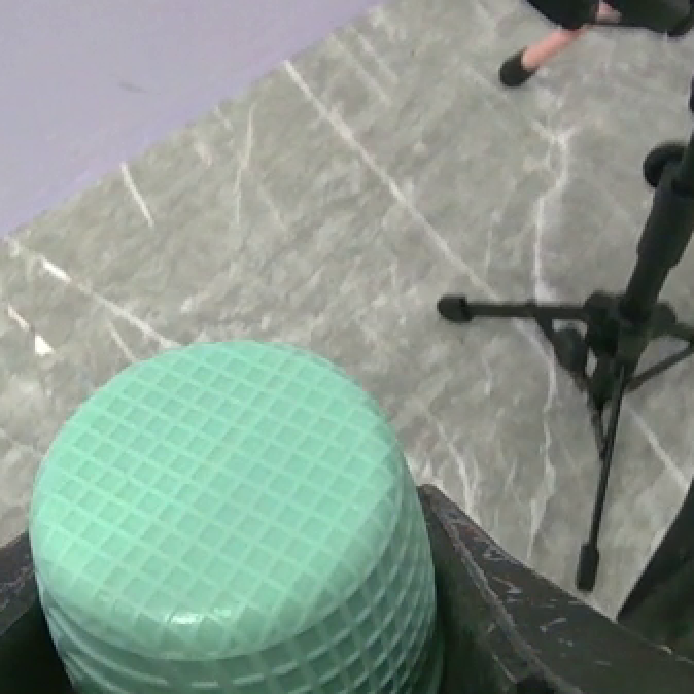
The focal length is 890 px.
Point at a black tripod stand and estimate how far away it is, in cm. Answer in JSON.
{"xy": [625, 320], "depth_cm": 40.3}
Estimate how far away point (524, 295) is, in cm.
52.4
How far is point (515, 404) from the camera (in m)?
0.482
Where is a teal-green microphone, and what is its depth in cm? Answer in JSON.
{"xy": [225, 519], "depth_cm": 8.5}
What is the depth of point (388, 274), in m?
0.536
